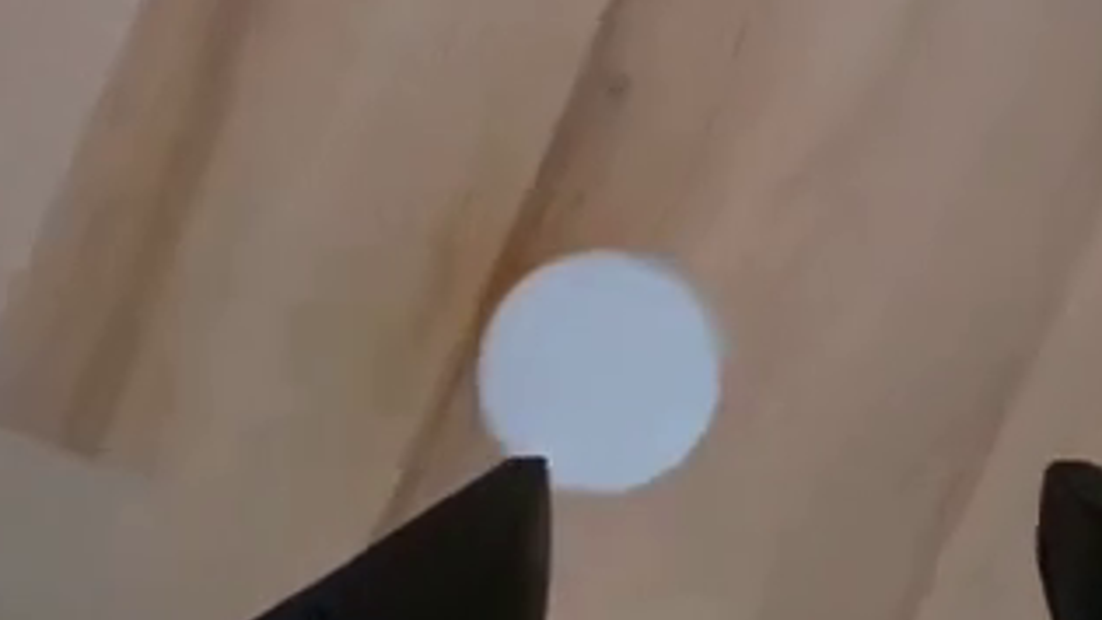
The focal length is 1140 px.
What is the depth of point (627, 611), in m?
0.283
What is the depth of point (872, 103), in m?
0.284
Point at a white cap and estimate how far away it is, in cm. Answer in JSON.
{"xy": [599, 355], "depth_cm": 20.8}
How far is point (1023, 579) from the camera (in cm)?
30.9
